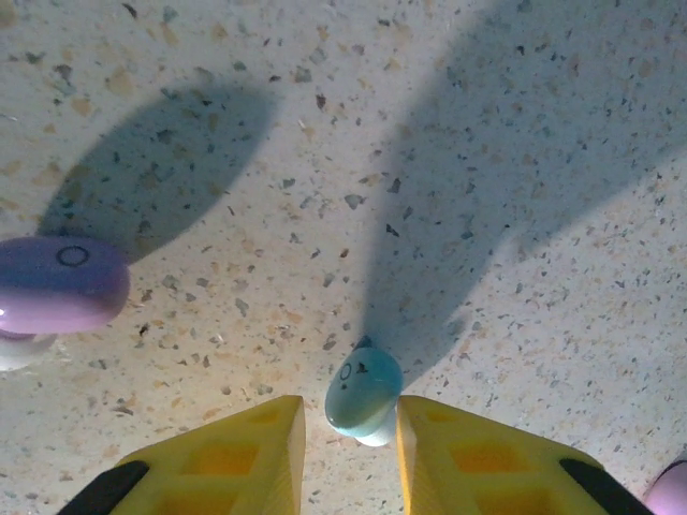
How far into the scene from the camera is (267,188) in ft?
0.269

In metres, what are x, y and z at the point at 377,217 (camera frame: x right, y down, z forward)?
(0.007, -0.010, 0.093)

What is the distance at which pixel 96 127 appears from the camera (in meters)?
0.068

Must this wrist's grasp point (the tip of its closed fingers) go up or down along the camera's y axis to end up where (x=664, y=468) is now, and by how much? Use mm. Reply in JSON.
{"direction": "down", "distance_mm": 59}

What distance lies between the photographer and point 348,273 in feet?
0.312

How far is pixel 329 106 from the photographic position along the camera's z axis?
8.1 cm

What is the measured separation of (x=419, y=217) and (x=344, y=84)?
3.4 cm

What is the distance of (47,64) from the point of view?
0.208ft

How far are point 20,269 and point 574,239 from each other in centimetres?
12.6

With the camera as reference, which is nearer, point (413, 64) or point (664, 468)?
point (413, 64)

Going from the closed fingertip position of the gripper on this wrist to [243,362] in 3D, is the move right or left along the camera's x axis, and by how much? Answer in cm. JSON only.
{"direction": "left", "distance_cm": 2.4}

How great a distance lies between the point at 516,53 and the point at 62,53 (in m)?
0.086

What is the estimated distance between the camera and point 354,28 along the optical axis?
7.7 centimetres

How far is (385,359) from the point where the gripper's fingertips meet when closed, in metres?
0.015

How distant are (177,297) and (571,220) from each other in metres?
0.102

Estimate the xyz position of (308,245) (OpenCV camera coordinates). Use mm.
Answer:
(-8, -4, 89)

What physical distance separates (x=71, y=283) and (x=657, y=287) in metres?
0.165

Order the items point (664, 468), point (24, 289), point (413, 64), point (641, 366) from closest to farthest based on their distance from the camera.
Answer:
point (24, 289) < point (413, 64) < point (641, 366) < point (664, 468)

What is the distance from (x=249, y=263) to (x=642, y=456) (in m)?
0.192

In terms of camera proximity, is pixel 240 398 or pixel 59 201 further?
pixel 240 398

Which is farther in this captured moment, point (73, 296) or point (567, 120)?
point (567, 120)

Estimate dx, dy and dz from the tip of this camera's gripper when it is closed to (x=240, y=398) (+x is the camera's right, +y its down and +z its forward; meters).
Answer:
(-0.025, -0.003, 0.004)

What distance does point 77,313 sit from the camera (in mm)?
65

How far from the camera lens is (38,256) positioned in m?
0.062

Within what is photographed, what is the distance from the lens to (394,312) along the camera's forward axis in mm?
104

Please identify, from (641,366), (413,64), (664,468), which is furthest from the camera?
(664,468)

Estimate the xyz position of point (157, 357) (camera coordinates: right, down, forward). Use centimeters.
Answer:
(-3.9, 2.0, 8.6)
